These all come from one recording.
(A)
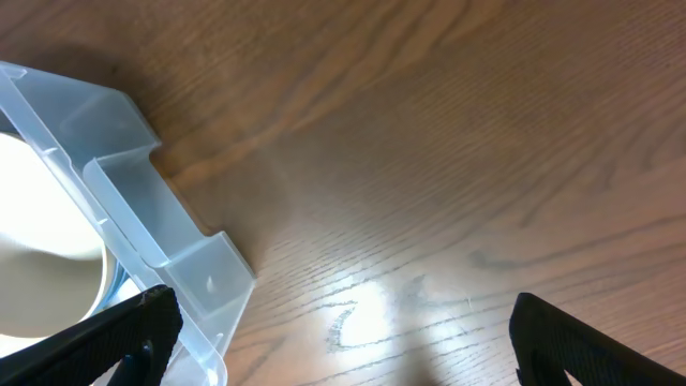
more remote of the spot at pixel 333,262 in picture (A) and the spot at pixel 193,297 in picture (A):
the spot at pixel 333,262 in picture (A)
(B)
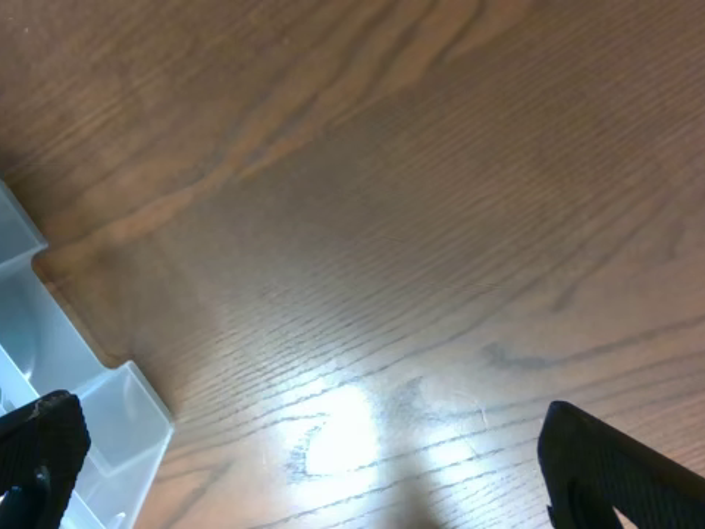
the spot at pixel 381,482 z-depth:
359 mm
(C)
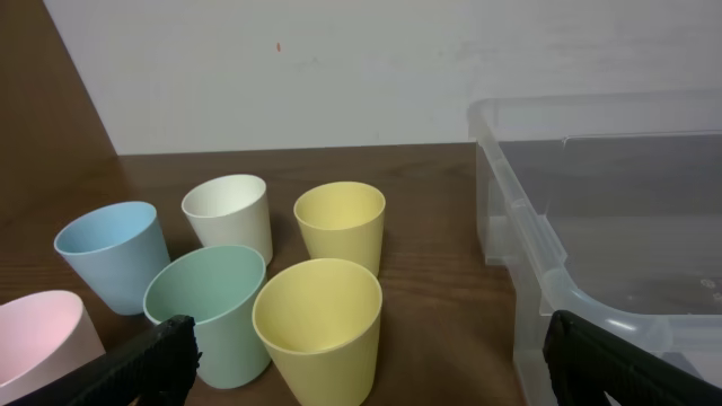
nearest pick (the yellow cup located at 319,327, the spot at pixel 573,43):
the yellow cup located at 319,327
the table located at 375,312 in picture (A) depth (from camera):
348 mm
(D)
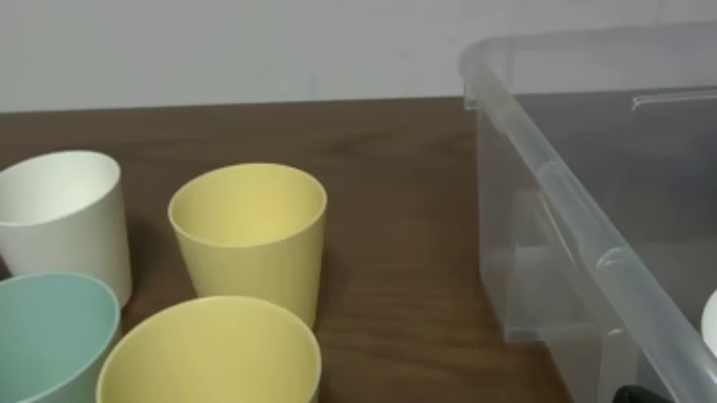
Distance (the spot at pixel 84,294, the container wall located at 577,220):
195 mm
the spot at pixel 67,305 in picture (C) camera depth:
243 mm
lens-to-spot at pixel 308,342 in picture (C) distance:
260 mm
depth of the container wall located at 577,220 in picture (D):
205 mm
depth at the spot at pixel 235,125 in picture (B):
306 mm
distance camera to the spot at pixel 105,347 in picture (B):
338 mm
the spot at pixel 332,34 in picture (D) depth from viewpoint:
577 mm
